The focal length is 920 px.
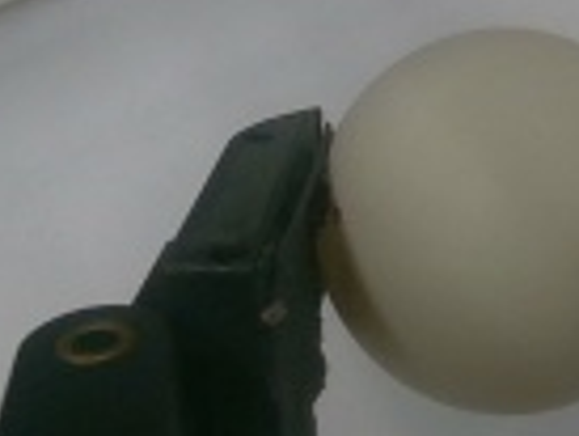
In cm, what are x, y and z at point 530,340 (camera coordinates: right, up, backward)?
(2.3, -1.2, -8.6)

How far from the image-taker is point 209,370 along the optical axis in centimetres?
8.0

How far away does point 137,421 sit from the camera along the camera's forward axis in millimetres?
66

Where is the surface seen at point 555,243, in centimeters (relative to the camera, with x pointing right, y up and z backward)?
(2.5, -0.2, -8.5)

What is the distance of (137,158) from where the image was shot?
0.905 ft

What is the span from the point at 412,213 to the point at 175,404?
0.032 metres

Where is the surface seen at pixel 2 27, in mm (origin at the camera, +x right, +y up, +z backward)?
(-86, 58, -289)

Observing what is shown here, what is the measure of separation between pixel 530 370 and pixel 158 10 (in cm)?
22.8

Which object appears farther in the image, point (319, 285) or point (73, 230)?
point (73, 230)

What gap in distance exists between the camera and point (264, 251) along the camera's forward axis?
80mm

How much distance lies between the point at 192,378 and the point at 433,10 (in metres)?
0.233

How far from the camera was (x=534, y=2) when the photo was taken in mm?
293

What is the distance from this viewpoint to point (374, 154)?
9.2 centimetres

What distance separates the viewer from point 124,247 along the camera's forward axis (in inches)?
10.54

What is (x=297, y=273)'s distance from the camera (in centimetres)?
8.7

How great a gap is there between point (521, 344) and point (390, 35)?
21.4 centimetres

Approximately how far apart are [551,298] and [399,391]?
0.174 metres

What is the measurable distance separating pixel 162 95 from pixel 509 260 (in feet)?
0.687

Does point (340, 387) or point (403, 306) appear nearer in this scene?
point (403, 306)

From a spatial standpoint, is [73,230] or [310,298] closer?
[310,298]

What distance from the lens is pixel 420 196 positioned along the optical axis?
8.9cm
